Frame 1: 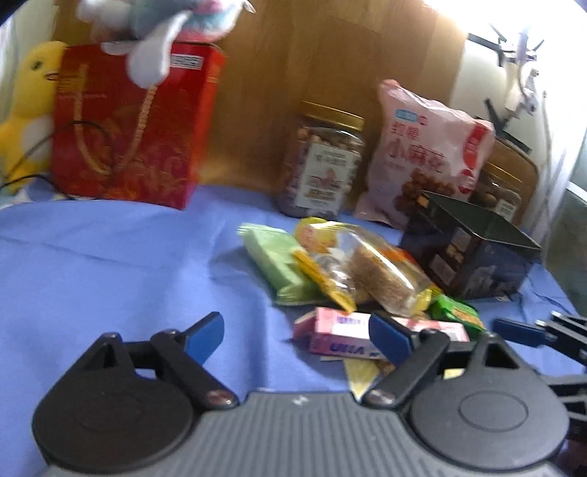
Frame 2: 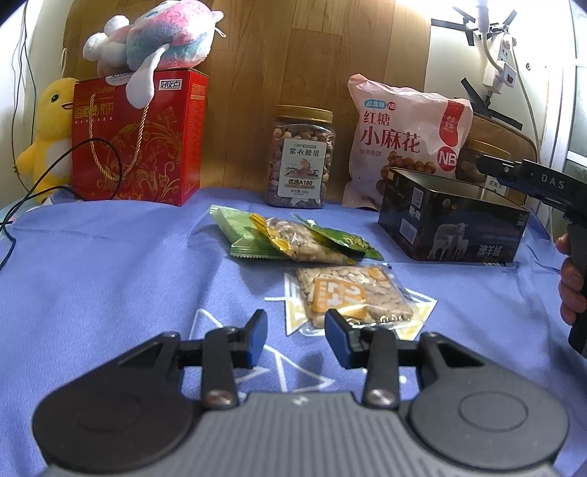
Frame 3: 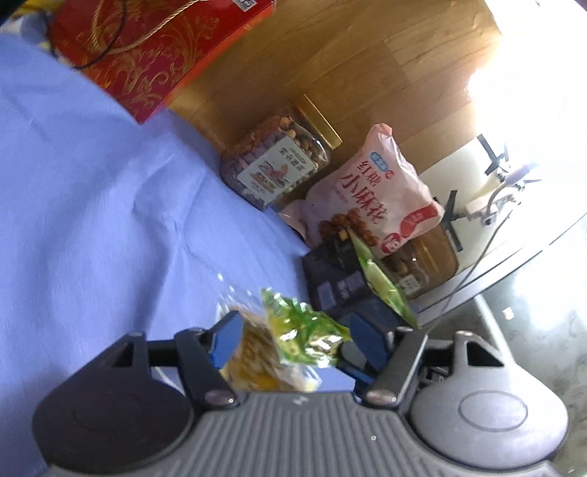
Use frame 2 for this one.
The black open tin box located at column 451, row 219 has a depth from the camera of 11.0 in.
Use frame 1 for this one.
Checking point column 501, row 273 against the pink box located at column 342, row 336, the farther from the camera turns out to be point column 501, row 273.
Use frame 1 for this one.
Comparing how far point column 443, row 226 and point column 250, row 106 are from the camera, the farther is point column 250, row 106.
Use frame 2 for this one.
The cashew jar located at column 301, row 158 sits 14.8 in from the camera.
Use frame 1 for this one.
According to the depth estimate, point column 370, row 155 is 16.6 in from the camera.
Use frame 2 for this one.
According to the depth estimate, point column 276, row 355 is 6.1 in from the camera.
